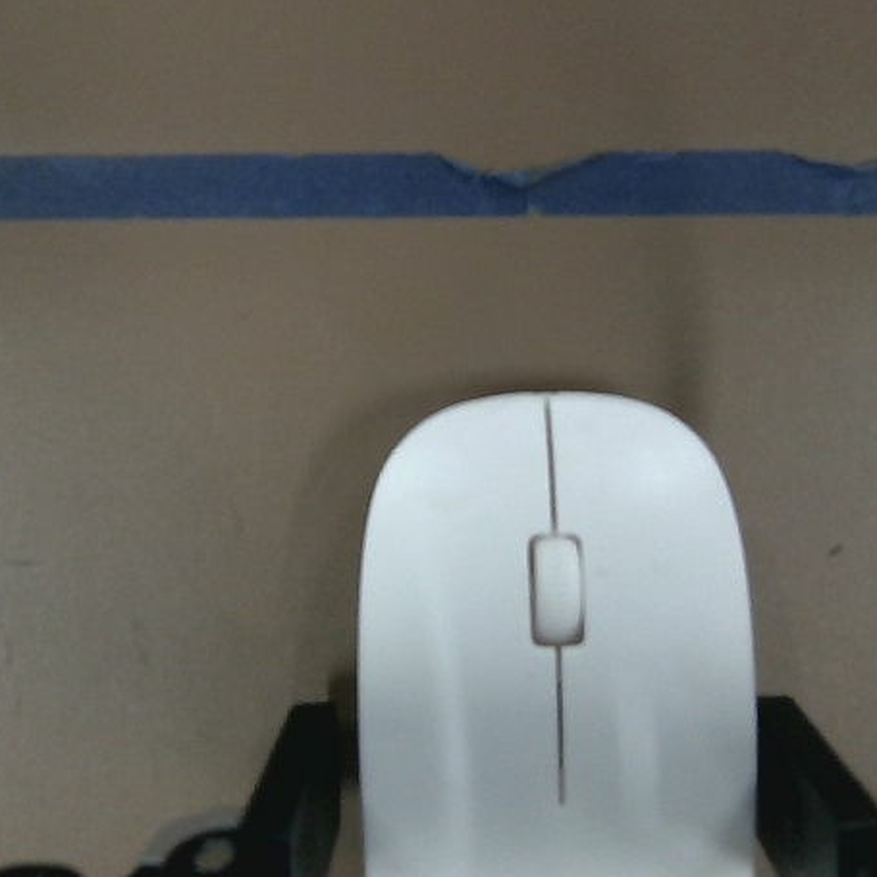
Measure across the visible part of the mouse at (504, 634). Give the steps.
Real size: about 5.7 cm
Endpoints: (359, 634), (750, 634)
Size in pixels = 750 - 359 = 391 px
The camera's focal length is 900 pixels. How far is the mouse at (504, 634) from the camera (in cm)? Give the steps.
Distance = focal length * real size / size in pixels = 900 * 5.7 / 391 = 13.1 cm
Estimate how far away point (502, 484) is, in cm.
13.0
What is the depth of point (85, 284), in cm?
14.3
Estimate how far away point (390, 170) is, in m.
0.140
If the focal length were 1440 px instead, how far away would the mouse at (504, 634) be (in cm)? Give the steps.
Distance = focal length * real size / size in pixels = 1440 * 5.7 / 391 = 21.0 cm
